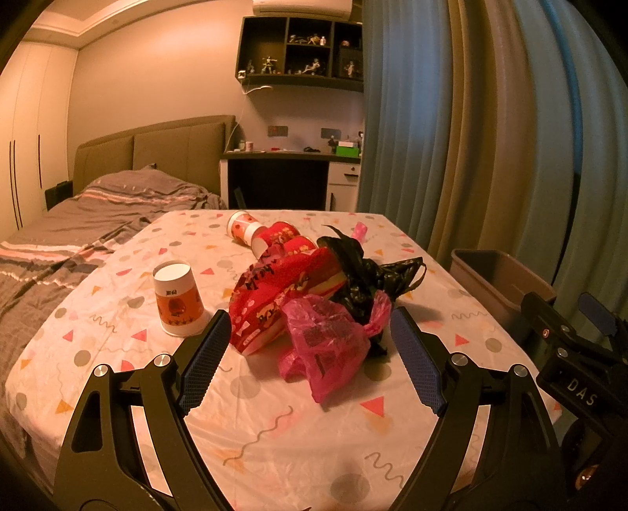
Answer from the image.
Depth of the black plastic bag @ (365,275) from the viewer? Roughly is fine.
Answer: about 30 cm
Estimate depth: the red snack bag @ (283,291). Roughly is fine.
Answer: about 25 cm
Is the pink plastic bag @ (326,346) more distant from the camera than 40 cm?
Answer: no
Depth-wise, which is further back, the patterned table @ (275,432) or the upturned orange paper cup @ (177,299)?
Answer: the upturned orange paper cup
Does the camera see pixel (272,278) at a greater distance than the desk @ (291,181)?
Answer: no
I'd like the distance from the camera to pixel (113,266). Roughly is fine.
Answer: about 39 cm
